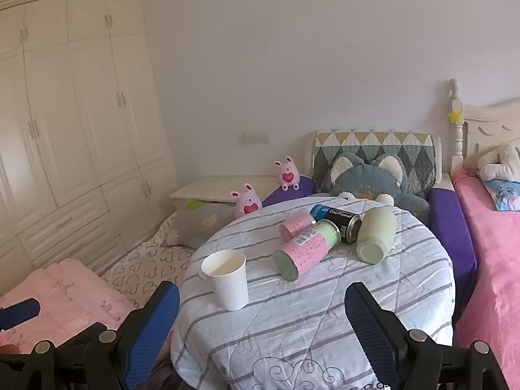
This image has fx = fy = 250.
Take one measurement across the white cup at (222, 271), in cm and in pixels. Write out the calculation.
Actual size ≈ 10.0 cm
Opposite edges: (221, 250), (224, 309)
Size in the image = √((224 - 221)² + (309 - 250)²) = 59 px
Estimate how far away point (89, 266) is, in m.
1.61
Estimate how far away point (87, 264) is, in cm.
159.9
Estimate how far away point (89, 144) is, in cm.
152.6
